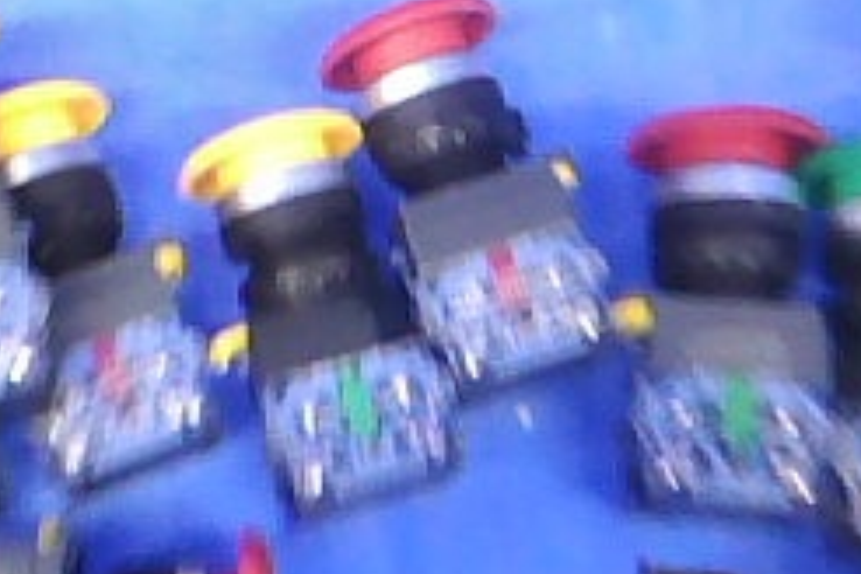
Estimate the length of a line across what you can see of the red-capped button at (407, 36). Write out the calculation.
Physical size ≈ 3.6 cm
Endpoints: (322, 68), (493, 5)
Size in pixels = sqrt((493 - 322)^2 + (68 - 5)^2) = 182 px
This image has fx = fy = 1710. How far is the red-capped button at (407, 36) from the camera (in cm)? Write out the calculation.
Distance = focal length * physical size / size in pixels = 1710 * 3.6 / 182 = 33.8 cm
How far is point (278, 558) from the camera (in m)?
0.338
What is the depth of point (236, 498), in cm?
34.1
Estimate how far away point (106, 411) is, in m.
0.319
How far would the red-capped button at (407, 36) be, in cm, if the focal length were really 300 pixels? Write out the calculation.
Distance = focal length * physical size / size in pixels = 300 * 3.6 / 182 = 5.9 cm
